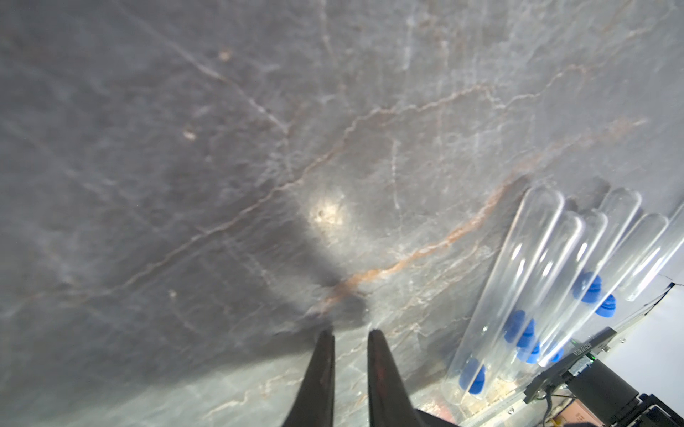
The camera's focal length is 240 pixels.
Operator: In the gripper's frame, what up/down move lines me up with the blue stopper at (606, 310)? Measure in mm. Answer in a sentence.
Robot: The up/down offset of the blue stopper at (606, 310) from the tool axis, in the tool frame, is 97 mm down.
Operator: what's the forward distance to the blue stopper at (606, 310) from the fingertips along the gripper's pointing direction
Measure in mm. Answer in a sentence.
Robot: Counting only the direction the gripper points, the blue stopper at (606, 310) is ahead of the jaw tips by 103 mm.
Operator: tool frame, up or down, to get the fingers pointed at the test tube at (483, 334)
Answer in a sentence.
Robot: For pointing at the test tube at (483, 334), the required vertical shift in the end effector's frame is down.
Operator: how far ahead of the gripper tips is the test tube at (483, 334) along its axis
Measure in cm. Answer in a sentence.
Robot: Ignoring sideways offset, the test tube at (483, 334) is ahead of the fingertips along the gripper's axis by 3.9 cm.
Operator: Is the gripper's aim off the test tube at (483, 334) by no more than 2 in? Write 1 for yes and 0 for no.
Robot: 0
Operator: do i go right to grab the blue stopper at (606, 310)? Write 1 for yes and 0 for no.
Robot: 1
